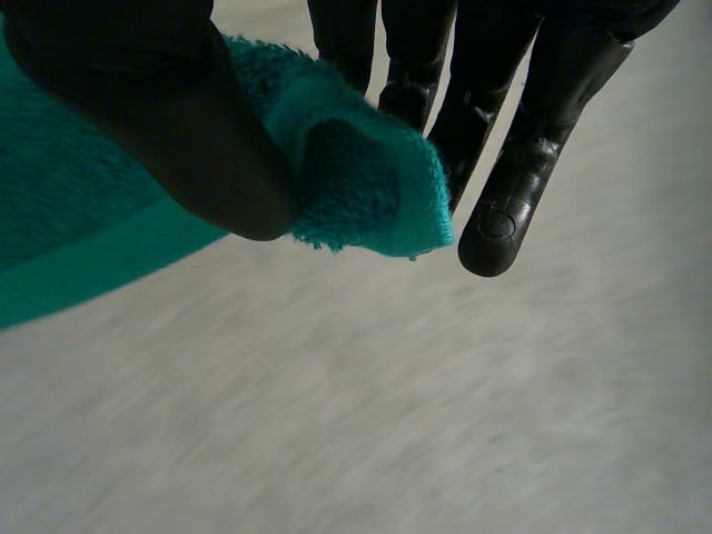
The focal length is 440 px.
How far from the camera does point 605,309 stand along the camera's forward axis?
30.31 inches

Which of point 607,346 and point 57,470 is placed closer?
point 57,470

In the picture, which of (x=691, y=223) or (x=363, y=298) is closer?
(x=363, y=298)

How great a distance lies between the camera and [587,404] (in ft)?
2.490

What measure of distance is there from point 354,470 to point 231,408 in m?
0.197

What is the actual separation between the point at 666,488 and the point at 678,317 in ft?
1.071

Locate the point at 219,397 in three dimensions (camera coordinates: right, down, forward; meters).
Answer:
(-0.168, 0.171, 0.555)

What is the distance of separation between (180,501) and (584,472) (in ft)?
2.169

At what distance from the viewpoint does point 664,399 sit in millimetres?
816

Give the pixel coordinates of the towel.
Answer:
(356, 167)

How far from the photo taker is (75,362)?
1.641 ft

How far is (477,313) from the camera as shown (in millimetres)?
688

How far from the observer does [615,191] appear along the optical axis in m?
0.756

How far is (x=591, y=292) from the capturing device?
0.755 meters

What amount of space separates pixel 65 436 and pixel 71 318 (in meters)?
0.134

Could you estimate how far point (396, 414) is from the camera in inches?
25.22

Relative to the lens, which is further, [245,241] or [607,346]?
[607,346]

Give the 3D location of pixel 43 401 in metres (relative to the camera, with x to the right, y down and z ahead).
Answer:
(-0.346, 0.155, 0.488)
